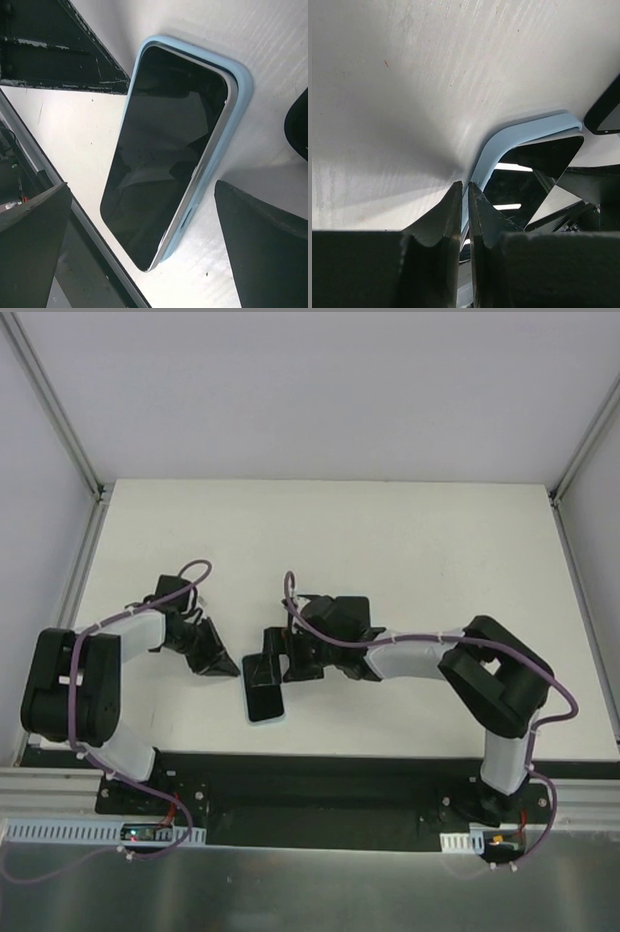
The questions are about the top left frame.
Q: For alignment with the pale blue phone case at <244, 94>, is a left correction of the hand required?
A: No.
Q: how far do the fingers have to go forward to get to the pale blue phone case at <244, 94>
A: 25 millimeters in the pointing direction.
